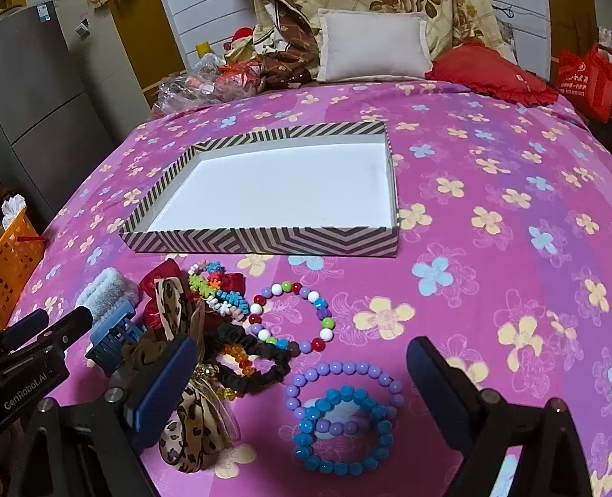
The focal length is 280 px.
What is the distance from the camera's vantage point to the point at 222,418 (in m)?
0.15

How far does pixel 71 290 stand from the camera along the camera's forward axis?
0.990 feet

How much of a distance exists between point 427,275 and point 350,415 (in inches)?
5.10

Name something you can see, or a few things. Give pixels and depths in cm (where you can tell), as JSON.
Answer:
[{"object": "bead bracelets", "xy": [343, 416]}, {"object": "striped tray", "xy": [267, 242], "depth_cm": 24.9}]

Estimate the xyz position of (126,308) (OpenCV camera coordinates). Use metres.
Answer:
(-0.170, 0.055, 0.216)

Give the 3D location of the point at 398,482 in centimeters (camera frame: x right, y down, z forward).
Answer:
(5.8, 14.2, 11.5)

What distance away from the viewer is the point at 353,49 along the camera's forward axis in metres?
0.76

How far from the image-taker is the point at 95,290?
0.22m

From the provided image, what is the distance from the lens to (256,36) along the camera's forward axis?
829 millimetres

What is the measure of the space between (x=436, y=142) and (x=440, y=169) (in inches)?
3.32

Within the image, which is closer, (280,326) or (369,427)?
(369,427)

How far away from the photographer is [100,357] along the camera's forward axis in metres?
0.17

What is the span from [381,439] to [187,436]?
0.12 m

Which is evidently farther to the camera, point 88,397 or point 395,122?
point 395,122

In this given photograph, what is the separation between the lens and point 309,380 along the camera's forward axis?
173mm

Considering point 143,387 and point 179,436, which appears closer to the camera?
point 143,387

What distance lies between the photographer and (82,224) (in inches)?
17.22

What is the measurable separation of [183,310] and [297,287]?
0.314 ft
